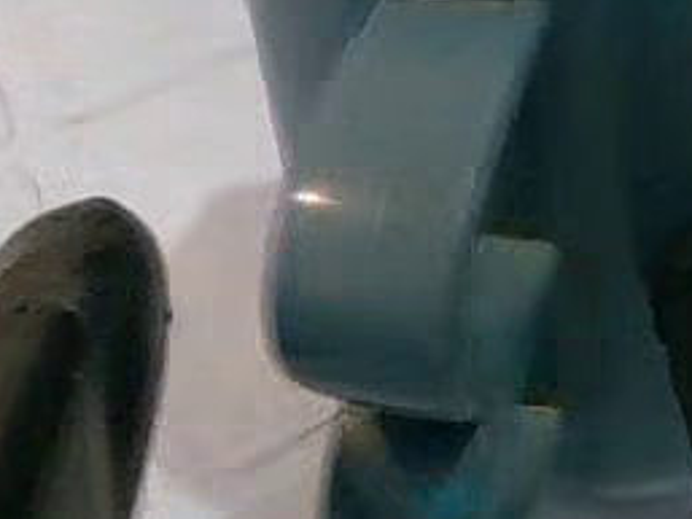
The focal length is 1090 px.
<question>Does the surface at column 324, row 356 fall at a range of less than 200 millimetres from the camera? Answer yes or no.</question>
<answer>Yes.</answer>
<question>Under 200 millimetres from the camera, the surface at column 335, row 466? Answer yes or no.</question>
<answer>Yes.</answer>
<question>Camera-to-surface at column 205, row 111 range (millimeters)?</question>
<answer>227</answer>
<question>How far apart are the surface at column 421, row 211 and the surface at column 324, row 356 in real space, point to point (millimeters)?</question>
<answer>13</answer>
<question>For the log: distance between the surface at column 585, row 52 and the surface at column 335, row 466 (millimeters)?</question>
<answer>41</answer>
<question>Estimate how far the surface at column 205, row 111 lies from the surface at column 469, row 372 in the physical scene. [millimeters]</question>
<answer>155</answer>
<question>How far does the camera sit from the surface at column 585, row 52 (millimeters)?</question>
<answer>86</answer>
<question>does the surface at column 421, row 211 exceed 130 millimetres in distance from the camera
Answer yes or no.</question>
<answer>No.</answer>
